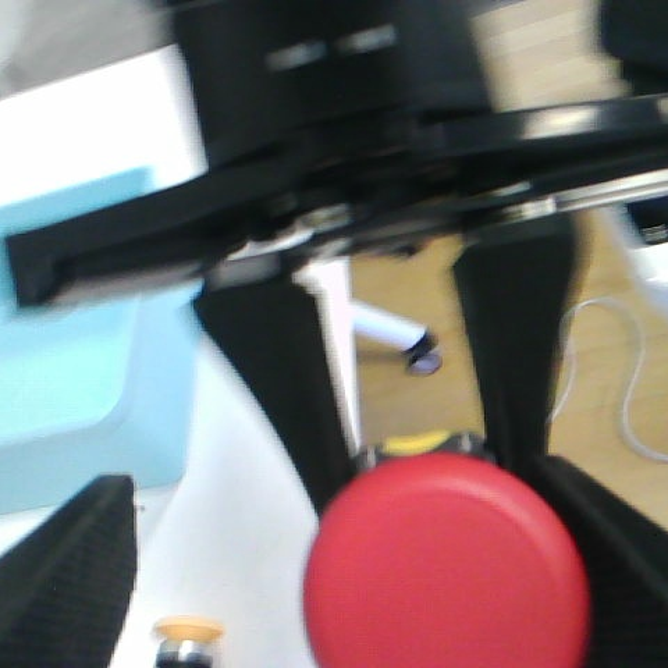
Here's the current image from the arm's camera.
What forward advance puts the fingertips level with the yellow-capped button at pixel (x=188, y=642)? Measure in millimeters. The approach depth from the fingertips to the yellow-capped button at pixel (x=188, y=642) is about 151 millimeters.
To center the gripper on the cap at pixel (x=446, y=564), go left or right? The side of the gripper that the cap at pixel (x=446, y=564) is on is the right.
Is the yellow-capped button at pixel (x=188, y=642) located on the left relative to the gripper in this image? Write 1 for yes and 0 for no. 1
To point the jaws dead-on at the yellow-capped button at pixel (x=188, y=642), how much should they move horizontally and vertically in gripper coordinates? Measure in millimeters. The in-plane displacement from the gripper axis to the yellow-capped button at pixel (x=188, y=642) amounts to 71 millimeters to the left and 188 millimeters down.
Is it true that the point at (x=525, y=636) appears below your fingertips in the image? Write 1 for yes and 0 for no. 1.
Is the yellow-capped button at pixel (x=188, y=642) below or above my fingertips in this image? The yellow-capped button at pixel (x=188, y=642) appears below the fingertips in the image.
